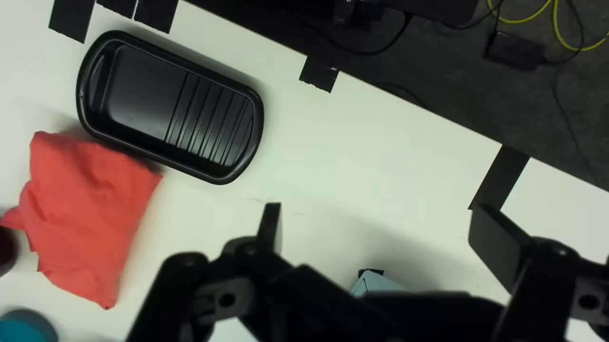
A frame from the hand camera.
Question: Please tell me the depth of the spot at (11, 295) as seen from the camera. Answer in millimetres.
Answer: Around 607 mm.

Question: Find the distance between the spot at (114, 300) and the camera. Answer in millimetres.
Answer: Roughly 599 mm.

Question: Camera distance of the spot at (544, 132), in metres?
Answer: About 1.325 m.

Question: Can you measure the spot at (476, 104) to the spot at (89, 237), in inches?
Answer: About 50.3 in.

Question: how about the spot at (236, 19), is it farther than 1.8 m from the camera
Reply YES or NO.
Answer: NO.

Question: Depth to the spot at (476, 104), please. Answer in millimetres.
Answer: Depth: 1292 mm.

